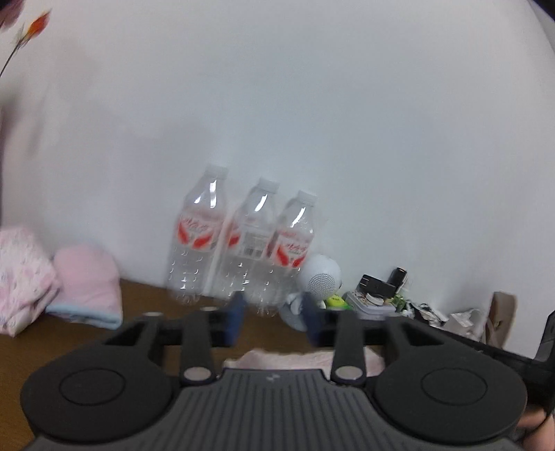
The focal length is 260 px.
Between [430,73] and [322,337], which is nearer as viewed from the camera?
[322,337]

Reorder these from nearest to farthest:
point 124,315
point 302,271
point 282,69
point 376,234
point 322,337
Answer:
point 322,337 < point 124,315 < point 282,69 < point 302,271 < point 376,234

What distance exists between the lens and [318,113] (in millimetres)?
384

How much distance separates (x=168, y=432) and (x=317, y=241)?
44.3 cm

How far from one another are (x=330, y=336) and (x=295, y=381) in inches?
1.63

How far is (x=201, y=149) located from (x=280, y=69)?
0.174 m

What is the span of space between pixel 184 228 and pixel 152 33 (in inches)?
12.04

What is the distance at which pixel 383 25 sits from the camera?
34.0 cm

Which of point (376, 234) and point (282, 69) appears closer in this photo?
point (282, 69)

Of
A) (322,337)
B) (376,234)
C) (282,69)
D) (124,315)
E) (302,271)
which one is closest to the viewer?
(322,337)

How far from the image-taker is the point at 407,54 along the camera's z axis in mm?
370

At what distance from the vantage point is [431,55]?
377 millimetres

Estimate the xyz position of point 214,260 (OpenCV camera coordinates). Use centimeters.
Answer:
(-9.5, 4.2, 40.3)

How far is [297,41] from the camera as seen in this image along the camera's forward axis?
33.0cm

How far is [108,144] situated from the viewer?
316 mm

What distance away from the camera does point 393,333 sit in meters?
0.075

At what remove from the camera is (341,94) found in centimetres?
37.9

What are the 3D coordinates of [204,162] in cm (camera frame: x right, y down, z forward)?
(-10.3, -10.5, 36.8)

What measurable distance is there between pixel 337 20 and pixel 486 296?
0.862 meters

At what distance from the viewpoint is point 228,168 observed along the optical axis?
380 mm

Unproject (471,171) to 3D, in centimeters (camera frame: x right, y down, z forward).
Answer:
(49.5, -15.6, 49.9)

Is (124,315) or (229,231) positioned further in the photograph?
(229,231)

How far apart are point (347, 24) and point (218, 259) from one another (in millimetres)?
464
